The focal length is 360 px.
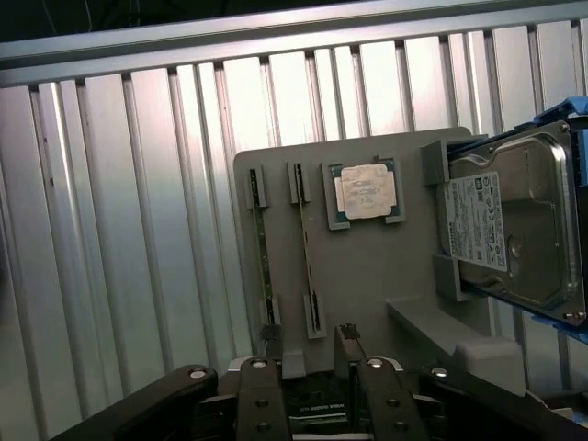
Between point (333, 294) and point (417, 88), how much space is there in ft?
0.641

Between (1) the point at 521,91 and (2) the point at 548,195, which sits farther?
(1) the point at 521,91

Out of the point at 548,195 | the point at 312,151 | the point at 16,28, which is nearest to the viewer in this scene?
the point at 548,195

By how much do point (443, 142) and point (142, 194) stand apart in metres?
0.252

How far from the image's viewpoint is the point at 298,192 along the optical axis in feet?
0.939

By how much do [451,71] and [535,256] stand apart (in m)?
0.200

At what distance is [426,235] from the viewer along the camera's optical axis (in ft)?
1.027

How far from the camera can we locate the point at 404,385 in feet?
0.325

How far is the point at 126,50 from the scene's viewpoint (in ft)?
1.022

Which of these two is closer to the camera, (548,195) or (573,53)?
(548,195)

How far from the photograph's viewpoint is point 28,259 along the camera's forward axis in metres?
0.314

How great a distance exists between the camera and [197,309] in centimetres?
31.9

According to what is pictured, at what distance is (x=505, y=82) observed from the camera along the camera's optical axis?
0.320 meters

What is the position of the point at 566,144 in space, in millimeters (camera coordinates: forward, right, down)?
(168, 128, -38)

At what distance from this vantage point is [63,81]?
1.019 feet

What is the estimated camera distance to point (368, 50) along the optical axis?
1.037ft

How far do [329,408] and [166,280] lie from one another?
0.172 metres

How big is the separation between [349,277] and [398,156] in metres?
0.111

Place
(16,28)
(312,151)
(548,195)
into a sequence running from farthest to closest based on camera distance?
(16,28) → (312,151) → (548,195)

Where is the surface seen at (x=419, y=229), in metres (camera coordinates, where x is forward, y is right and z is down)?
(0.313, 0.109, 0.004)

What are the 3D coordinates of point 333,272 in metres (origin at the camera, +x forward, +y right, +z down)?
(0.312, 0.035, 0.041)

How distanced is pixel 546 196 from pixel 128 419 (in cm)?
20.0
